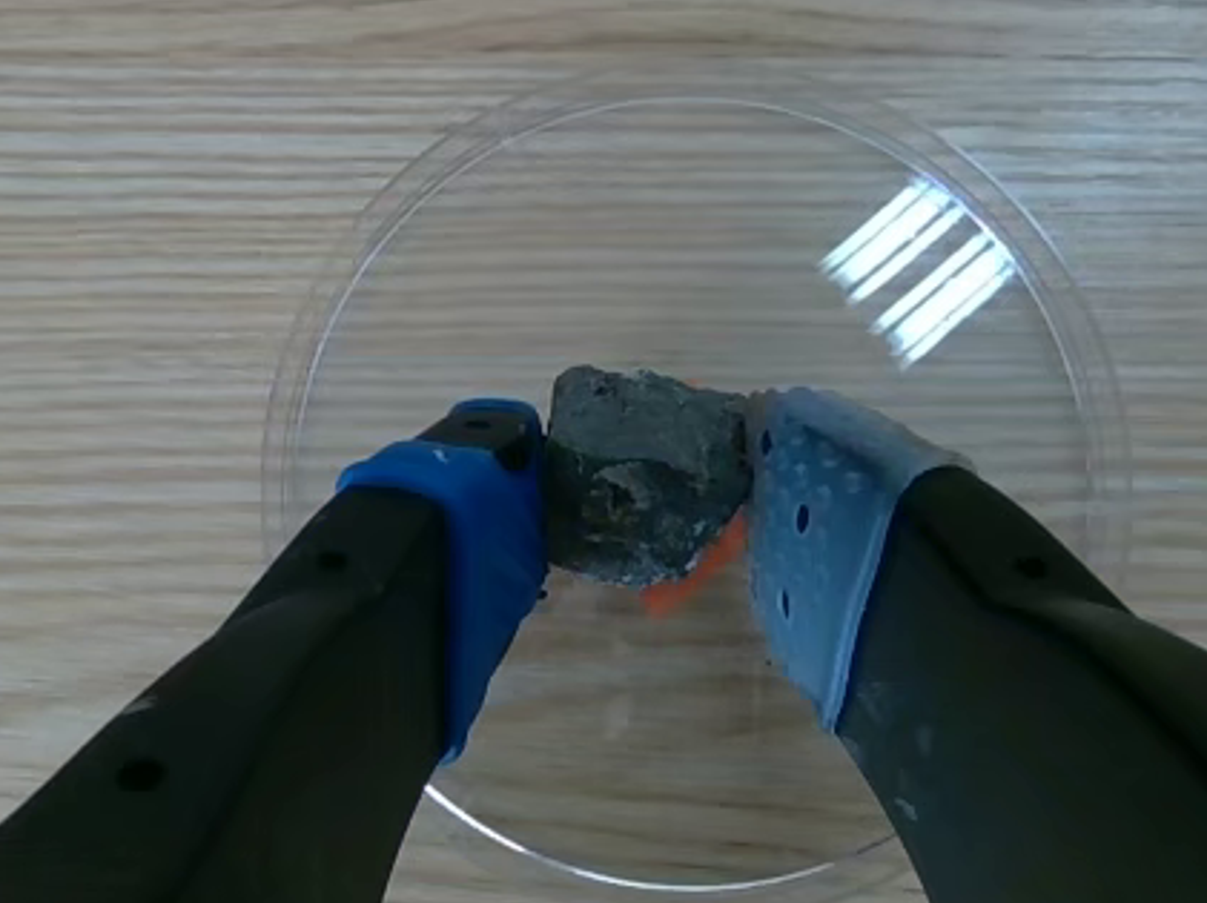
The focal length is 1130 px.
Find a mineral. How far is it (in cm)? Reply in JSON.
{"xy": [637, 468], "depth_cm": 13.6}
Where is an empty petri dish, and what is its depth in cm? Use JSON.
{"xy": [566, 225], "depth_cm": 13.8}
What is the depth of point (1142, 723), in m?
0.08
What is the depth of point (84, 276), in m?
0.14
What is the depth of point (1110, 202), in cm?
13.1
